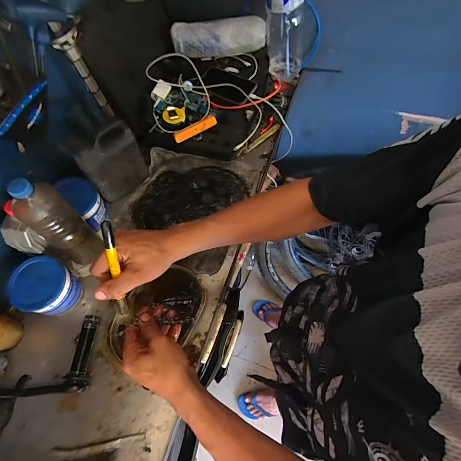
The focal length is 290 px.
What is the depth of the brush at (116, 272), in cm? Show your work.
Edge pixels: (102, 222), (127, 323)
Physical span across the line of sight ≈ 13.9 cm
Span in the image = √((127 − 102)² + (323 − 222)²) = 104 px
Distance from the camera = focal length × physical span / span in the image = 290 × 13.9 / 104 = 38.8 cm
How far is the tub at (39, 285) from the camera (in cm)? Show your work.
Edge pixels: (5, 286), (83, 286)
Physical span across the line of sight ≈ 15.8 cm
Span in the image = 83 − 5 = 78 px
Distance from the camera = focal length × physical span / span in the image = 290 × 15.8 / 78 = 58.7 cm
